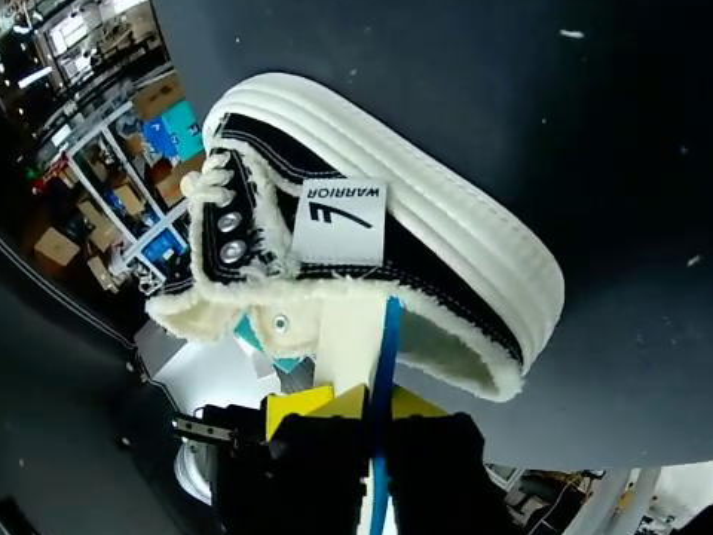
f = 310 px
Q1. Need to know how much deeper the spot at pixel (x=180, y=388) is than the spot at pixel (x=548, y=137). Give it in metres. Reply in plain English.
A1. Just about 3.10 m.

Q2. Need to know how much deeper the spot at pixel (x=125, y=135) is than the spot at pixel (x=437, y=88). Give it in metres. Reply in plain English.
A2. Just about 1.72 m.

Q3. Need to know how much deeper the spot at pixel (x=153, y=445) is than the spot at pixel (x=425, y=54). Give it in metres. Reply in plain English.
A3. Just about 2.65 m.

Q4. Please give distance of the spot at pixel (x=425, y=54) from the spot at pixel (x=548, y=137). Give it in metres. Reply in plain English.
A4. That's roughly 0.05 m.

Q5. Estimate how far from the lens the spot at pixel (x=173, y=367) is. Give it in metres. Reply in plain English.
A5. Around 3.27 m.

